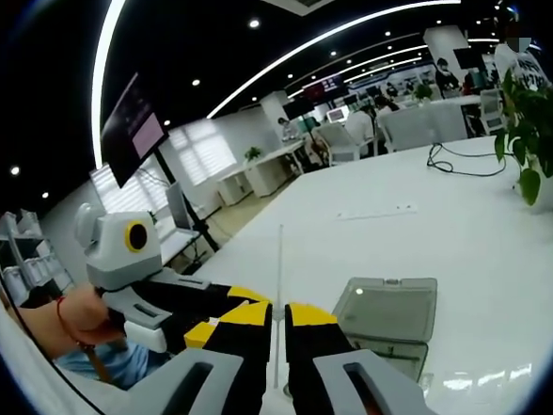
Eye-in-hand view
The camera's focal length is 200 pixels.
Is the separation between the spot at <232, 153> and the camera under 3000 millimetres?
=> no
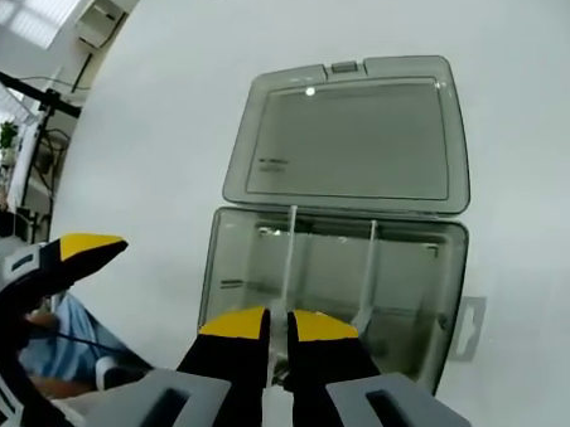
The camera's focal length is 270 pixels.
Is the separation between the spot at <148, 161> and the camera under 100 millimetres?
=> no
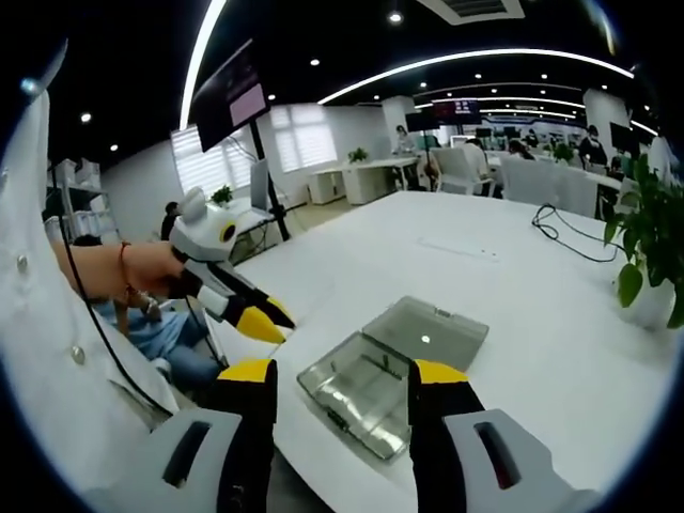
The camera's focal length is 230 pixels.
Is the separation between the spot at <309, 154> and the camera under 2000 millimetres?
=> no
